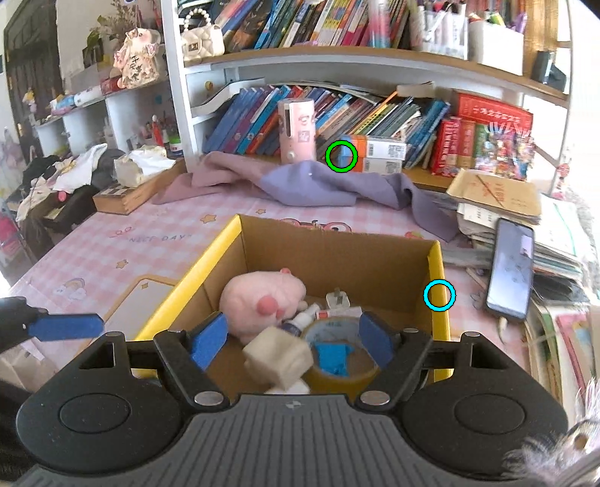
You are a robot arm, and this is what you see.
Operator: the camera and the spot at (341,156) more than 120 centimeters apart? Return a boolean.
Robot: False
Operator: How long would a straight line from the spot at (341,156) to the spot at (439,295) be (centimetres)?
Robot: That's roughly 45.4 centimeters.
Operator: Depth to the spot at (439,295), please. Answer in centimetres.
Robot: The depth is 22.7 centimeters.
